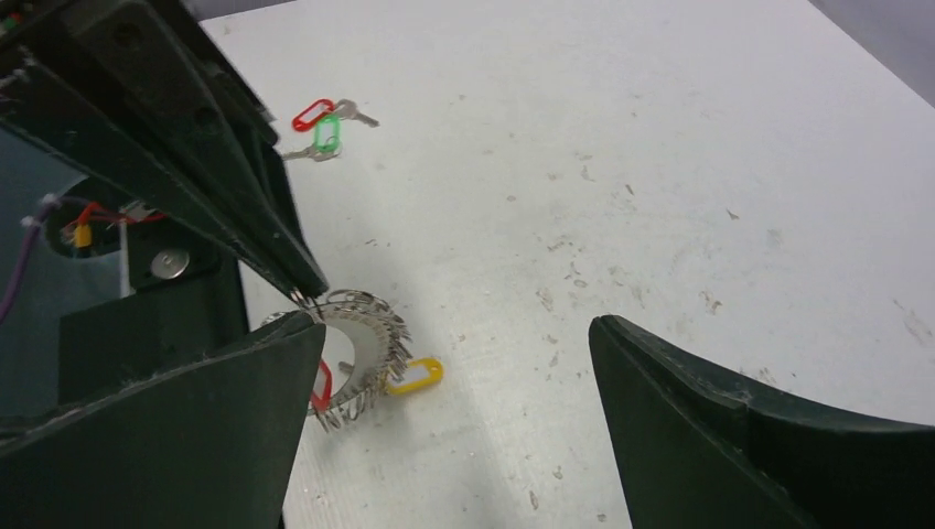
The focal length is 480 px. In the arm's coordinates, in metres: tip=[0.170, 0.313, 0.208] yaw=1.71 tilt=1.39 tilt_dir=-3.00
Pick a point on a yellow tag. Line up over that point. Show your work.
Yellow tag: pixel (423, 374)
Going straight down, the gripper lands at: (461, 440)
Gap right in the picture ≈ -0.027 m
Gap up in the picture ≈ 0.046 m
Picture right, in the arm's axes = (cos(yaw), sin(yaw)) = (cos(1.71), sin(1.71)) = (-0.139, 0.990)
Picture up, in the arm's axes = (-sin(yaw), cos(yaw)) = (-0.990, -0.139)
Move = gap right * picture right + gap up * picture up = -0.027 * (-0.139, 0.990) + 0.046 * (-0.990, -0.139) = (-0.042, -0.033) m
New position = tip + move = (0.170, 0.313) + (-0.042, -0.033) = (0.128, 0.280) m
Length of the move = sqrt((-0.042)^2 + (-0.033)^2) = 0.053 m
Lined up already (within 0.02 m)? 0.053 >= 0.02, so no
